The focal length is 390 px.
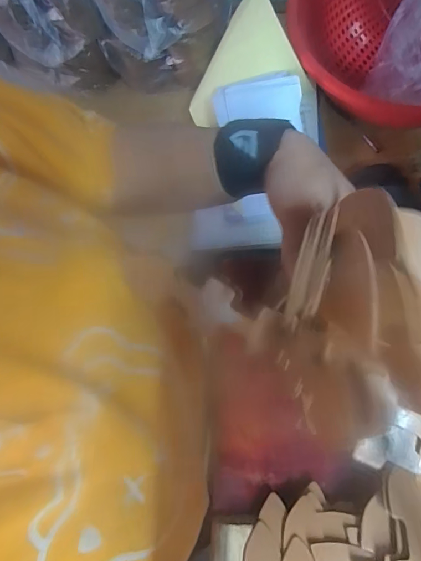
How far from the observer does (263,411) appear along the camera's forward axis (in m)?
0.358

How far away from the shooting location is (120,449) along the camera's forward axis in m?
0.222

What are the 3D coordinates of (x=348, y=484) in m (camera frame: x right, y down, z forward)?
(0.110, 0.157, 0.312)

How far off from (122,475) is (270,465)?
0.162 m

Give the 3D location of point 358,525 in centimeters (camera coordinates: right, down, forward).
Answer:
(11.0, 17.7, 29.5)

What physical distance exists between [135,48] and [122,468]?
0.636 m

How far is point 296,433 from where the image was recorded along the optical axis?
0.344 metres

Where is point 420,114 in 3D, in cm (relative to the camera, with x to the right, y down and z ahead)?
(31.1, -24.6, 51.0)

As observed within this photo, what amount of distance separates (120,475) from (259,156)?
223 mm

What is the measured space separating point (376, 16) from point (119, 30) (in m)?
0.406

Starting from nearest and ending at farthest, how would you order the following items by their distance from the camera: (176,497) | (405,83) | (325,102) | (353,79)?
(176,497) < (405,83) < (353,79) < (325,102)

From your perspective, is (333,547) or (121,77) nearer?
(333,547)

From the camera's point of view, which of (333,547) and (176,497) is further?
(333,547)

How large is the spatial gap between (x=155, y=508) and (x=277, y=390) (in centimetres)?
15.5

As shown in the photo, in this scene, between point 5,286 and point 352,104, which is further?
point 352,104

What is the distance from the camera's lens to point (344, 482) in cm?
31.4

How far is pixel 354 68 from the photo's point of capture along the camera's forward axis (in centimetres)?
55.1

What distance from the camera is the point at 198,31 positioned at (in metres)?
0.613

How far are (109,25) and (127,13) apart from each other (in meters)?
0.038

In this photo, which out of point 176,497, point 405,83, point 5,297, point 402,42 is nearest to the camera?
point 5,297

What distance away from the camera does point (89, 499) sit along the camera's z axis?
0.203 metres

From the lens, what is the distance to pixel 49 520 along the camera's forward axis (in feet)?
0.624

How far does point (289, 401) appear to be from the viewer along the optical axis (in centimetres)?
35.4
